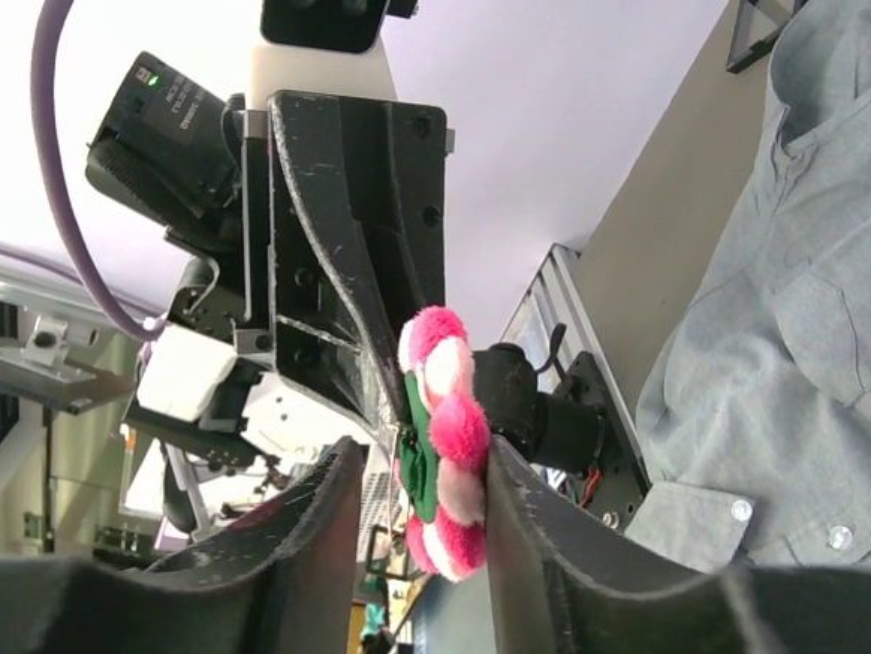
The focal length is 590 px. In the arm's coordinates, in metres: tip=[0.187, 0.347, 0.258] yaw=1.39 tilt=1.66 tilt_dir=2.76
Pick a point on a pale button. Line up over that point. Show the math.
Pale button: at (743, 509)
Going straight down, the gripper lands at: (423, 443)
Error right in the picture ≈ -0.074 m, ignoring height (the point only appears right of the landing spot because of the viewpoint)
Error up in the picture ≈ 0.103 m, ignoring height (the point only appears below the landing spot because of the viewpoint)
Picture right, in the arm's axes = (cos(yaw), sin(yaw)) = (cos(1.39), sin(1.39)) = (0.180, 0.984)
Picture up, in the arm's axes = (-sin(yaw), cos(yaw)) = (-0.984, 0.180)
Move = error right · picture right + error up · picture up = -0.074 · (0.180, 0.984) + 0.103 · (-0.984, 0.180) = (-0.115, -0.054) m
Target = tip + move = (0.187, 0.347) + (-0.115, -0.054) = (0.072, 0.293) m
Length of the move = √((-0.115)² + (-0.054)²) = 0.127 m
Lined up to begin with (within 0.02 m)? 0.127 ≥ 0.02, so no
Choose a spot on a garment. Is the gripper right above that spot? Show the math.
Garment: at (775, 418)
Going straight down, the gripper lands at: (423, 443)
Error right in the picture ≈ -0.030 m, ignoring height (the point only appears right of the landing spot because of the viewpoint)
Error up in the picture ≈ 0.136 m
Picture right, in the arm's axes = (cos(yaw), sin(yaw)) = (cos(1.39), sin(1.39)) = (0.180, 0.984)
Picture up, in the arm's axes = (-sin(yaw), cos(yaw)) = (-0.984, 0.180)
Move = error right · picture right + error up · picture up = -0.030 · (0.180, 0.984) + 0.136 · (-0.984, 0.180) = (-0.139, -0.005) m
Target = tip + move = (0.187, 0.347) + (-0.139, -0.005) = (0.048, 0.342) m
Length of the move = √((-0.139)² + (-0.005)²) = 0.139 m
Lined up (within 0.02 m)? 0.139 ≥ 0.02, so no
